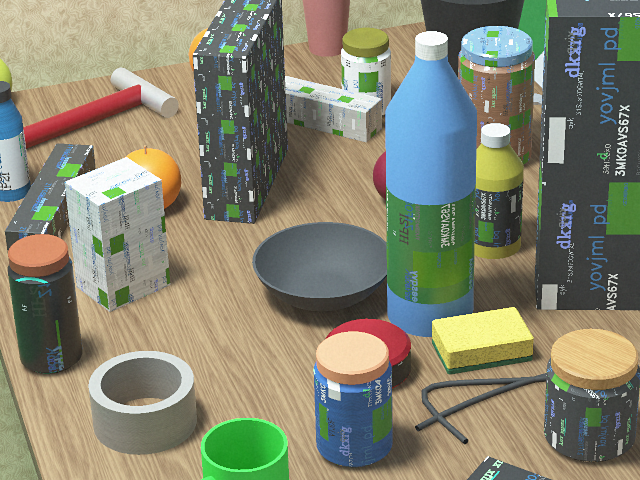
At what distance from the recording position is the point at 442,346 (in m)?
1.802

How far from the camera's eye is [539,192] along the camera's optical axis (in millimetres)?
1854

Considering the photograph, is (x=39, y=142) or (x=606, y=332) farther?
(x=39, y=142)

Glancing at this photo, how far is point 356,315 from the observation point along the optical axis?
74.41 inches

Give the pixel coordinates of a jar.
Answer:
(592, 395)

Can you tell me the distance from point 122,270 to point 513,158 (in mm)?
424

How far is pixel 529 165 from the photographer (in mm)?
2141

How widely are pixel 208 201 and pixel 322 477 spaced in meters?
0.470

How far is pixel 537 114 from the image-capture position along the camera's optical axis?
224.6cm

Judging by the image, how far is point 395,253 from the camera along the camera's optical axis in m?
1.822

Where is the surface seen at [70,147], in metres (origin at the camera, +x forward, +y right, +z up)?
(2.130, -0.288, 0.107)

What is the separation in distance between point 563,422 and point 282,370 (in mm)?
300

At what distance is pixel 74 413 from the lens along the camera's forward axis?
1763 millimetres

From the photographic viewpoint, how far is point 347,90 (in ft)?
7.315

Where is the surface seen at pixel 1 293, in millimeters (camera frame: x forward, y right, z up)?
(1943, -336, -56)

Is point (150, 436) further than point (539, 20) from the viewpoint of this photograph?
No

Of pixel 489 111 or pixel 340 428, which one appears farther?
pixel 489 111

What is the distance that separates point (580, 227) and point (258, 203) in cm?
39.7
